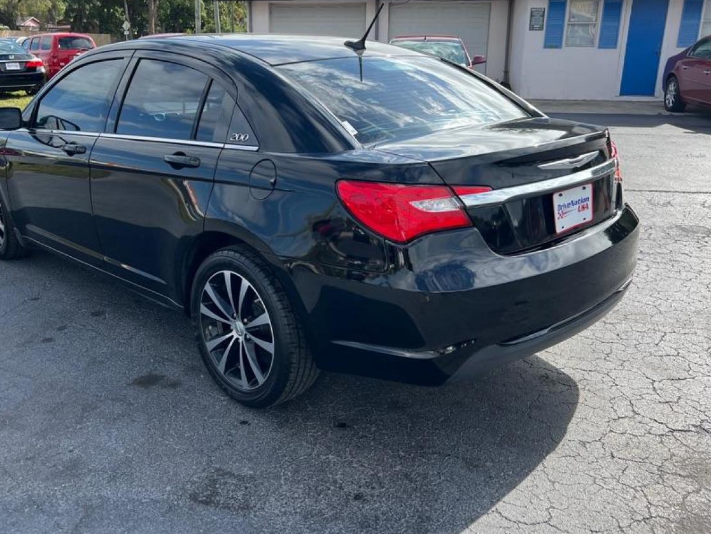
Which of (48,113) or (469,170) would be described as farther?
(48,113)

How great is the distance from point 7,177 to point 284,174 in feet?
9.21

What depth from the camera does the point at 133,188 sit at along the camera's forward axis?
139 inches

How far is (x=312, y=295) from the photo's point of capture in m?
2.78

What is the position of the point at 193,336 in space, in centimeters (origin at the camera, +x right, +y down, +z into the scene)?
(-94, 41, 400)

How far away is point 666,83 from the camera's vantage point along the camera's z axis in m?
14.7

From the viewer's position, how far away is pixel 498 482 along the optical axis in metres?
2.75

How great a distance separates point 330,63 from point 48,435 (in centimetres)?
219

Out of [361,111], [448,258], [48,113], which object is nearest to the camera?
[448,258]

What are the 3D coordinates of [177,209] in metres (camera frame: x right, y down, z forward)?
(-0.86, -0.27, 3.29)

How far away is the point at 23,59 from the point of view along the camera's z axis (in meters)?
16.5

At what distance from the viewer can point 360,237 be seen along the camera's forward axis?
262cm

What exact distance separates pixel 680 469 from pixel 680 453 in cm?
12

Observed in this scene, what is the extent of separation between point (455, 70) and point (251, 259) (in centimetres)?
181

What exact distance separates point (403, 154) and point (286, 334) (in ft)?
2.91

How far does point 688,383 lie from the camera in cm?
350

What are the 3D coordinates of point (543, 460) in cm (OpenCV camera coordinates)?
(77, 79, 289)

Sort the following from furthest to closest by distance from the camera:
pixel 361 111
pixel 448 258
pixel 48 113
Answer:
pixel 48 113
pixel 361 111
pixel 448 258

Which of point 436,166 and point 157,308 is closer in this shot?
point 436,166

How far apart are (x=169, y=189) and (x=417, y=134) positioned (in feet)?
4.03

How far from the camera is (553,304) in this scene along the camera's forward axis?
2852mm

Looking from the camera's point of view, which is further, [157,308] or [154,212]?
[157,308]

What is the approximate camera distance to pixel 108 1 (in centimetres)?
5446
